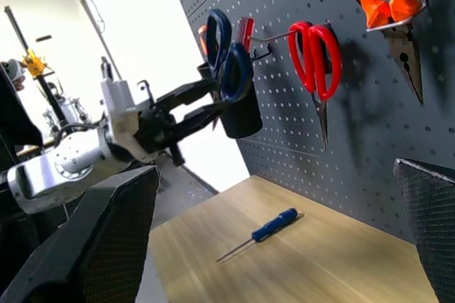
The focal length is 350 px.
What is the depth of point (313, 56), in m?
0.36
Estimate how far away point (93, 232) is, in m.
0.07
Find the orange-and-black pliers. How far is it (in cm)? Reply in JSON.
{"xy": [390, 17], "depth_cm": 26.5}
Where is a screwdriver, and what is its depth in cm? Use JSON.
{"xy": [287, 217], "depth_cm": 58.8}
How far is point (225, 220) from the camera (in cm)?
70.6
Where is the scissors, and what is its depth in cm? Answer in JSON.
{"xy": [230, 65], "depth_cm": 42.4}
